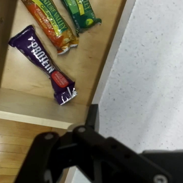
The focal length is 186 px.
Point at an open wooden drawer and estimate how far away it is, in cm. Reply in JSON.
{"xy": [18, 111], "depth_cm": 28.9}
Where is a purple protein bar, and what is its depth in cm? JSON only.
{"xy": [38, 54], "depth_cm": 32.1}
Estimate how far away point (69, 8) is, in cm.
30.9
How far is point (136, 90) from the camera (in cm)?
24.8
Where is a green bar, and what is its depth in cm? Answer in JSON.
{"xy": [81, 14], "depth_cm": 31.7}
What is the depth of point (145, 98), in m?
0.256
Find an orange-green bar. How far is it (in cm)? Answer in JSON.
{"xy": [51, 25], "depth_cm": 31.2}
